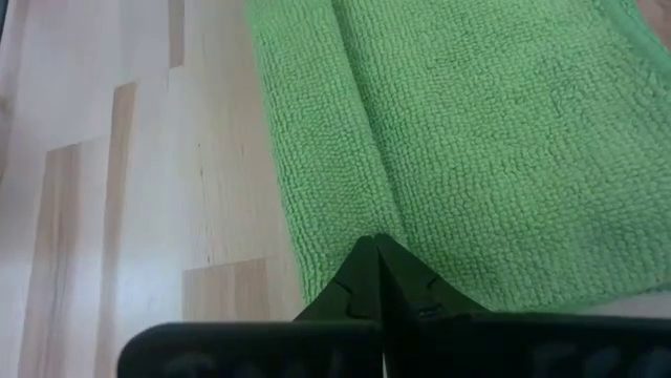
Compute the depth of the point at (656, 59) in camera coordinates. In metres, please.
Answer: approximately 0.099 m
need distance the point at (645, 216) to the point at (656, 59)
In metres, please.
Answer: approximately 0.047 m
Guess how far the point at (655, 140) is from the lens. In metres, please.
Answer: approximately 0.095 m
